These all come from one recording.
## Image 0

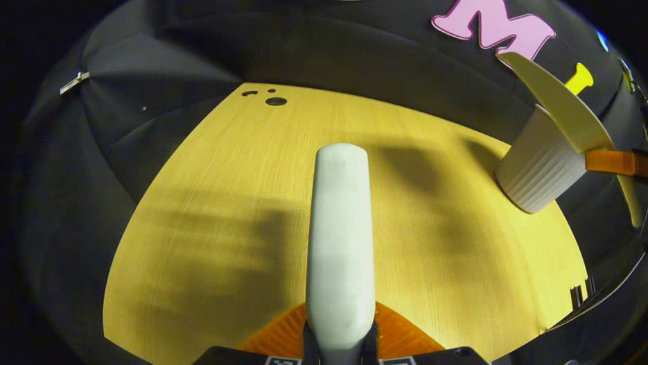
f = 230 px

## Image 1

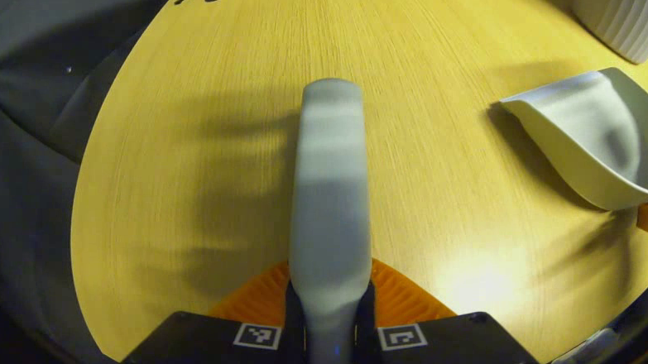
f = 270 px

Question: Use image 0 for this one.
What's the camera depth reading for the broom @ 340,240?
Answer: 11.3 cm

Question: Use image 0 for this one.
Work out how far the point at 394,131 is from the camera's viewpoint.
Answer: 47.3 cm

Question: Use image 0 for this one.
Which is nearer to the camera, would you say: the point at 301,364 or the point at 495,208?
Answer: The point at 301,364

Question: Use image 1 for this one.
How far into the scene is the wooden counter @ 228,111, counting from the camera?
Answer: 21.4 cm

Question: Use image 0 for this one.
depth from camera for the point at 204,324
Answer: 15.6 cm

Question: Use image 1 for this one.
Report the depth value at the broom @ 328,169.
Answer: 12.4 cm

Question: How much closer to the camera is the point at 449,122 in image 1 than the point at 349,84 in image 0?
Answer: 37.6 cm

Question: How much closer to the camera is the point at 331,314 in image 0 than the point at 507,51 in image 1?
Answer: 10.8 cm

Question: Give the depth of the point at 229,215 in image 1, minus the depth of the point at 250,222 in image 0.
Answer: -7.0 cm

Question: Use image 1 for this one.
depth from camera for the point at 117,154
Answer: 21.6 cm

